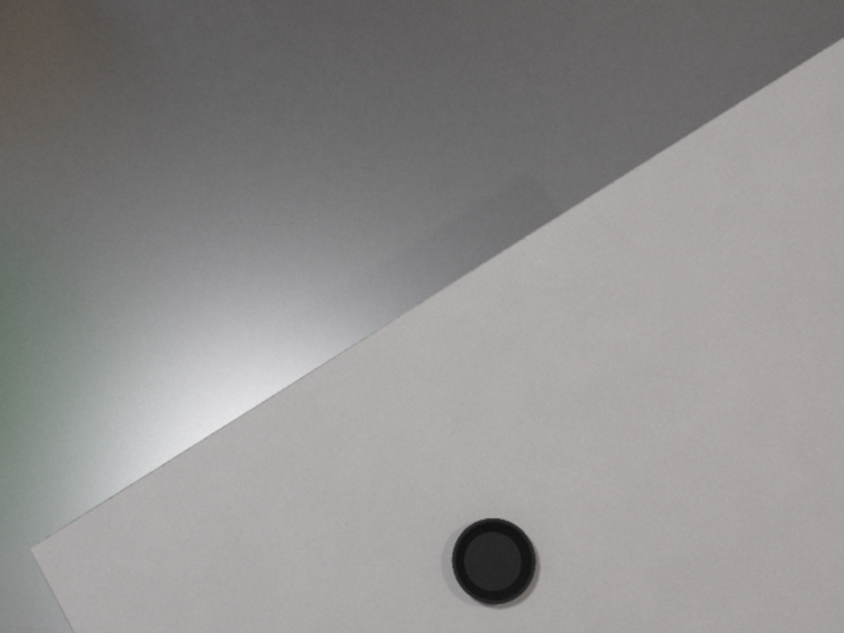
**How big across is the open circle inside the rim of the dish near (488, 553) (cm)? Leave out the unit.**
6.5

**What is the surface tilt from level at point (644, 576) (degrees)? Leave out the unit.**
0

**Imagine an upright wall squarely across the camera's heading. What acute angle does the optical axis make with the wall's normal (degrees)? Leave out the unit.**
73

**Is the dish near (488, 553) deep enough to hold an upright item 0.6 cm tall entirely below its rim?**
Yep.

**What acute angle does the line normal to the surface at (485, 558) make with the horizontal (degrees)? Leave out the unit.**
90

